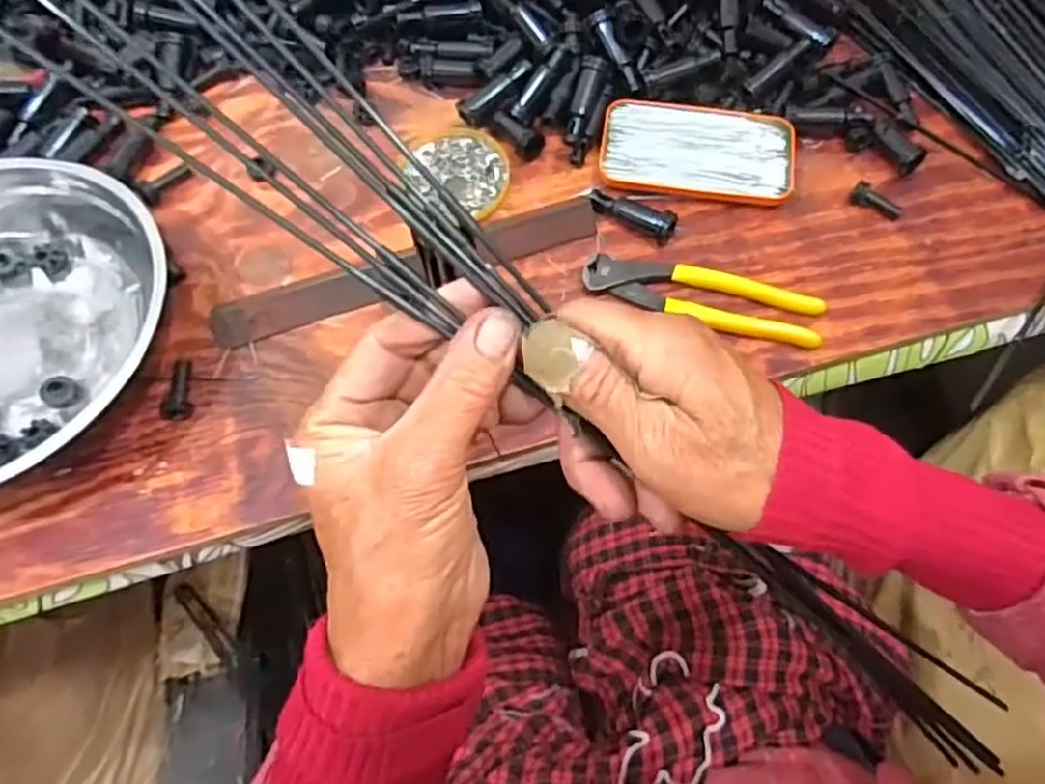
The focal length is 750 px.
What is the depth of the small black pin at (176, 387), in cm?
47.7
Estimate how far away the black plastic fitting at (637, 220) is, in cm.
54.0
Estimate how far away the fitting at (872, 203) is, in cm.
56.4
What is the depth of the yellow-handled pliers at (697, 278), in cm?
51.7
